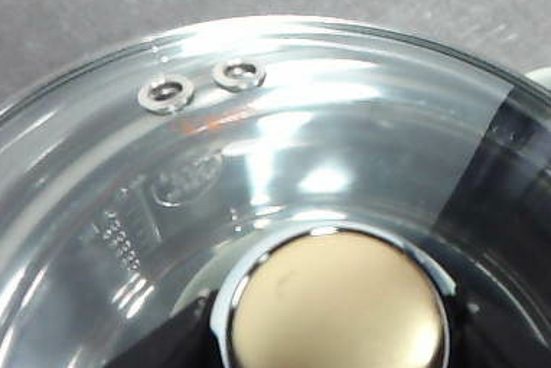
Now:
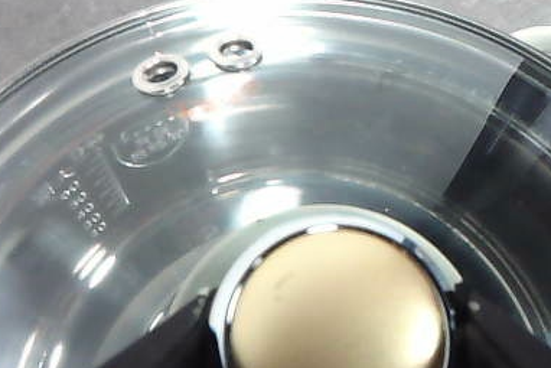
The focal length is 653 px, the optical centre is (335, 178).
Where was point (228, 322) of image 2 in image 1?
moved
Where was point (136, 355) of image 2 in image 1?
on the gripper
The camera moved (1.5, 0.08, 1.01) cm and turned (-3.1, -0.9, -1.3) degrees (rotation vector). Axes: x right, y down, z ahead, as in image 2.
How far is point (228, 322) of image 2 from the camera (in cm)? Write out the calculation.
In image 1: it moved, so can't triangulate
Estimated depth ~ 11.1 cm
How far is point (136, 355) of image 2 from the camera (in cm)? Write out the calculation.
In image 1: it moves with the camera, so can't triangulate
Estimated depth ~ 10.0 cm
